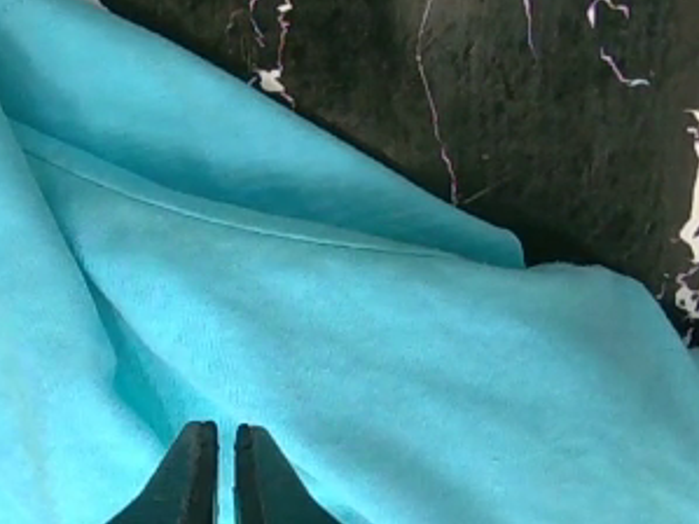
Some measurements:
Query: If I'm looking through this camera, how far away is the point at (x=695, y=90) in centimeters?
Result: 21.5
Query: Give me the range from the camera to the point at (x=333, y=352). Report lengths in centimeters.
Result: 20.0
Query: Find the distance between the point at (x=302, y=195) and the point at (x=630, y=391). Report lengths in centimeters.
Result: 8.5
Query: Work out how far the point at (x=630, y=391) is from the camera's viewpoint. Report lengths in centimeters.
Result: 21.0
